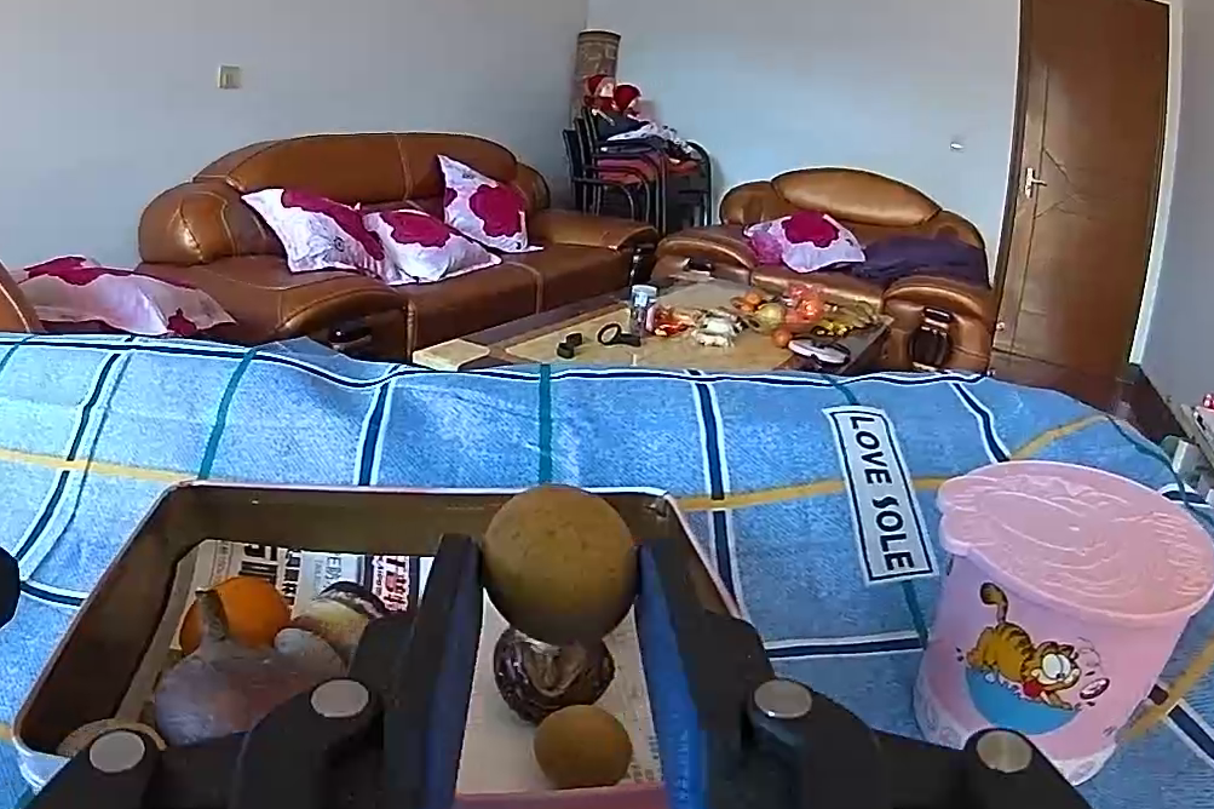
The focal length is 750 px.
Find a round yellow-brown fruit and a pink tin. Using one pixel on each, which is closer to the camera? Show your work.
Round yellow-brown fruit: pixel (558, 554), depth ≈ 11.2 cm
Pink tin: pixel (1076, 580), depth ≈ 16.4 cm
Comparison: 11.2 < 16.4
Answer: round yellow-brown fruit
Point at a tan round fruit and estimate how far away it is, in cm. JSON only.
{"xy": [579, 745], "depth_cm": 19.1}
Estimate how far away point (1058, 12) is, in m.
2.978
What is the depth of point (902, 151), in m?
3.605
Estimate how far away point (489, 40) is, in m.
3.610
